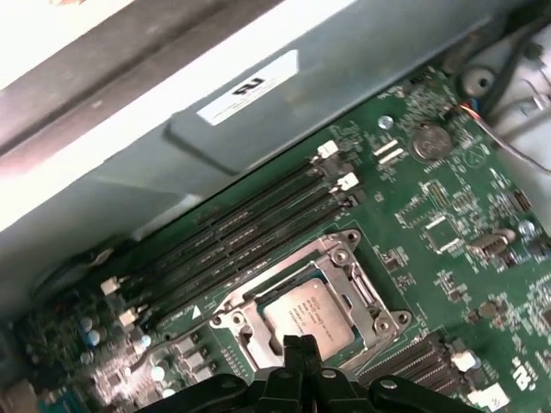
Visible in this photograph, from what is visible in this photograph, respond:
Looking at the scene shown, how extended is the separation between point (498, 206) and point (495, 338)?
77 millimetres

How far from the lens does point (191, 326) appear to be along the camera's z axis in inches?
7.99

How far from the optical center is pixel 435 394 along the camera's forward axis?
0.316 ft

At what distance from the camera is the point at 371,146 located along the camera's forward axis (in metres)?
0.200

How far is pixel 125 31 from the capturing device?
52 mm

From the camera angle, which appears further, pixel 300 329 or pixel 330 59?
pixel 300 329

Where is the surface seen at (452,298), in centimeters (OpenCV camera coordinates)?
(10.2, 5.1, 19.6)

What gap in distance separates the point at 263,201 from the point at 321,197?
0.110ft

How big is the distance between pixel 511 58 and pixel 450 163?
0.079 m

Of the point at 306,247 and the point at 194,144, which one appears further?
the point at 306,247

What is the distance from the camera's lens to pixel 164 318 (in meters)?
0.203

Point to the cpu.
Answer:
(310, 315)

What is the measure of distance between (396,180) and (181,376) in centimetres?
17.4

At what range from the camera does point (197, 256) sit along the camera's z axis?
0.653ft

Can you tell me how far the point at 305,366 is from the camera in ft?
0.385

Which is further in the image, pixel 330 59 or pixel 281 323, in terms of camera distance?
pixel 281 323

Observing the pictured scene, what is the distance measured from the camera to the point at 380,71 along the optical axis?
165 mm

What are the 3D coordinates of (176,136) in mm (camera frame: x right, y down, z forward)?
(-28, -21, 95)
